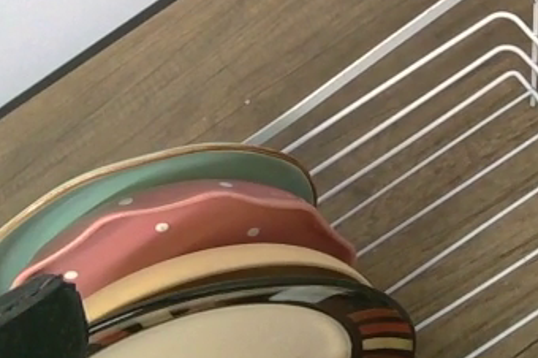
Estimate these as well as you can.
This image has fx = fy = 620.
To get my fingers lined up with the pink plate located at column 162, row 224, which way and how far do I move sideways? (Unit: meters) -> Estimate: 0.093 meters left.
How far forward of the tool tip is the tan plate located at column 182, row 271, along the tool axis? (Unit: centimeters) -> Close to 12.9 centimeters.
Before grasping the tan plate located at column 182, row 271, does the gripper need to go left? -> Yes.
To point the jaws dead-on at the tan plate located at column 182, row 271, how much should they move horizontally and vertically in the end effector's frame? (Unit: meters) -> Move the gripper 0.077 meters left and 0.107 meters down.
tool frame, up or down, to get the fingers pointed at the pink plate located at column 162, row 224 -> It's down in the gripper's frame.
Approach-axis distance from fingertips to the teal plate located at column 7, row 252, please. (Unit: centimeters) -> 15.6 centimeters along the approach axis.
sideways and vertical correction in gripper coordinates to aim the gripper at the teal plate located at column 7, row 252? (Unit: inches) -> You'd move 6.7 inches left and 4.8 inches down.
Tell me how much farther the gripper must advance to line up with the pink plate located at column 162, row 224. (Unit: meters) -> Estimated 0.155 meters.
